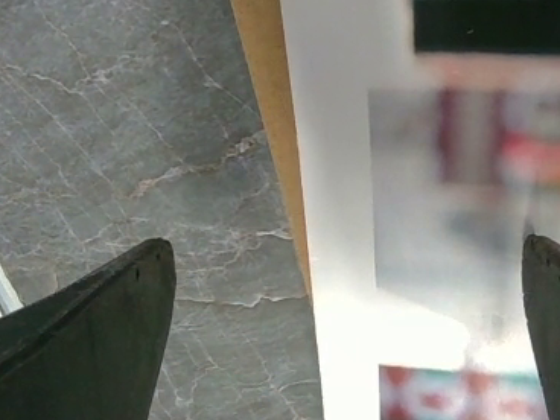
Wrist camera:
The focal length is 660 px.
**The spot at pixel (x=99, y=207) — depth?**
18.4cm

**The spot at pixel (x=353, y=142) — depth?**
14.4cm

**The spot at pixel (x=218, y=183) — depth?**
16.7cm

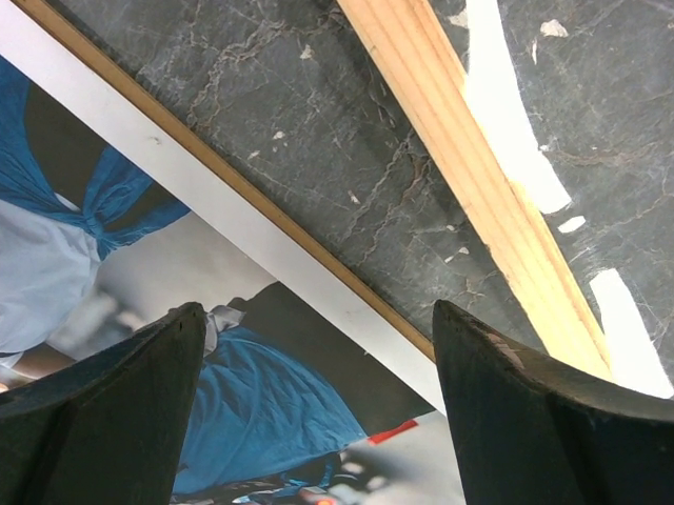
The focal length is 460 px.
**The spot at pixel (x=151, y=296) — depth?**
17.3cm

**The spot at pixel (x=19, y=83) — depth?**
13.9cm

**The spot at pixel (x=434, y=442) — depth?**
20.4cm

